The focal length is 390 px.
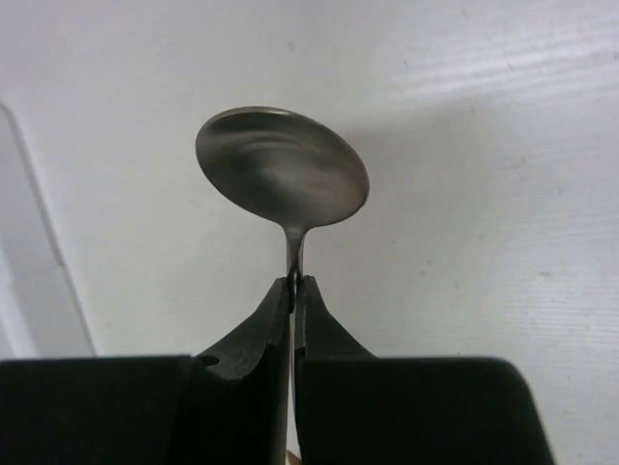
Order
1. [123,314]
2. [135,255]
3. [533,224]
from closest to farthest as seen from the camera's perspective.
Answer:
[533,224] < [135,255] < [123,314]

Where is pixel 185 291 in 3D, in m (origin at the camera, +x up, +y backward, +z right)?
(-0.043, -0.281, -0.091)

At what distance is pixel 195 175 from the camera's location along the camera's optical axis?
250mm

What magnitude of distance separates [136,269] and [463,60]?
0.840 feet

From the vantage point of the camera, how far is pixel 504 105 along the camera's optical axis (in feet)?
0.596

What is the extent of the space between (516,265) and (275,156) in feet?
0.488

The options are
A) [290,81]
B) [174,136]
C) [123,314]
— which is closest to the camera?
[290,81]

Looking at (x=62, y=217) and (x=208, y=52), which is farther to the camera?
(x=62, y=217)

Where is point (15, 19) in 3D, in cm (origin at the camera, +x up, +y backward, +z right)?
(14.5, -26.2, -20.0)

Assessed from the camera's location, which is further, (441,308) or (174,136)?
(174,136)

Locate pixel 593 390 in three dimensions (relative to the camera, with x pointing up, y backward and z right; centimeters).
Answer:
(-8.5, -20.5, 15.3)

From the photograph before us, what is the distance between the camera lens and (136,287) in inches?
11.69

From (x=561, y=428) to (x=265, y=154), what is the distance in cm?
22.9

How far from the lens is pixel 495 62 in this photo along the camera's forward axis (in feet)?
0.584

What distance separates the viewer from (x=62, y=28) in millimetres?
252

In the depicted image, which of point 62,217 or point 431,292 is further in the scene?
point 62,217

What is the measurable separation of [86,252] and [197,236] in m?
0.109

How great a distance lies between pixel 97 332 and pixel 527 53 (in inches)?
14.21

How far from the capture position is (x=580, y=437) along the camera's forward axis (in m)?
0.214

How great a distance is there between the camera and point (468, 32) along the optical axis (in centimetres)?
17.8

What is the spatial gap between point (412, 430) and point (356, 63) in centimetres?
19.8

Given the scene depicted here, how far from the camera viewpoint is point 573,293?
0.195m

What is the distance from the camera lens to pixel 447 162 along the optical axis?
0.197 m
